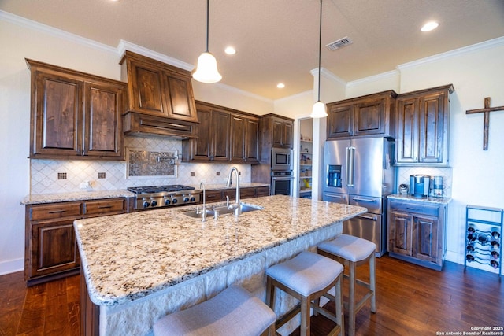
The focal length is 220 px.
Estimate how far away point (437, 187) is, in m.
3.16
